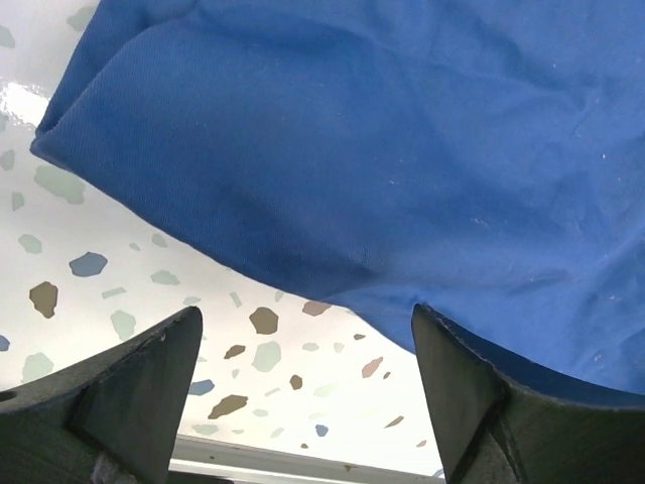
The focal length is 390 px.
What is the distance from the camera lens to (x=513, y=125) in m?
0.222

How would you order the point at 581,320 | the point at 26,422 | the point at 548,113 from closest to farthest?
1. the point at 26,422
2. the point at 548,113
3. the point at 581,320

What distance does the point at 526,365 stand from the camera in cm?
8.7

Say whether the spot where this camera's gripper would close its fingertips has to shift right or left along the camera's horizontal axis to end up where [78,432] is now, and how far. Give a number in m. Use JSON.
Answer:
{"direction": "left", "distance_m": 0.038}

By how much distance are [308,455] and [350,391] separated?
2.56 inches

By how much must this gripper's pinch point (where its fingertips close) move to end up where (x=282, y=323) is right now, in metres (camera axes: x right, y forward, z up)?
(-0.020, 0.089, -0.023)

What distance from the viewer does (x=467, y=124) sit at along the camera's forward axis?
0.214 m

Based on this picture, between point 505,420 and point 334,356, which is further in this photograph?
point 334,356

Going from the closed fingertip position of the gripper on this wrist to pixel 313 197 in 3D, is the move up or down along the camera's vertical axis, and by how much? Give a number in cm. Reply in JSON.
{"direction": "up", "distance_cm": 4.8}

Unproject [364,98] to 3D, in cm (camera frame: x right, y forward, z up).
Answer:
(1.7, 19.1, 7.1)

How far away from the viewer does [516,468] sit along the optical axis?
68mm

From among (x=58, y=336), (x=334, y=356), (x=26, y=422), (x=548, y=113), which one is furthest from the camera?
(x=334, y=356)

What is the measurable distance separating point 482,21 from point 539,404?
0.630 feet

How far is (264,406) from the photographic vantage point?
0.263m

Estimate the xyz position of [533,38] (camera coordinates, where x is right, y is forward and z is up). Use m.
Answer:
(0.104, 0.198, 0.105)

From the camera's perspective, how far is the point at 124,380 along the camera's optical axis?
0.088 m

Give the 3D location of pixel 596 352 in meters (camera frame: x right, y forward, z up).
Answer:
(0.249, 0.362, -0.100)

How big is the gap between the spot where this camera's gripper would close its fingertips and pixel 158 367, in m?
0.058

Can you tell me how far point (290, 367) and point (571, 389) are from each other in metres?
0.205

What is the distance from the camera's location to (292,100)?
173 mm

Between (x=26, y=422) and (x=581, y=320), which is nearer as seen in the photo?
(x=26, y=422)

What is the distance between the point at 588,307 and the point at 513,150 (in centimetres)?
17.9

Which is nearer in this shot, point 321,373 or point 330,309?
point 330,309

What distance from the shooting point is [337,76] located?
0.182 metres

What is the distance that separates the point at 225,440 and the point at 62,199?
0.185 metres

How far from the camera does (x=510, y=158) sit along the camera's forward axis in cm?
22.7

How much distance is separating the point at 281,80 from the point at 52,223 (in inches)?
4.66
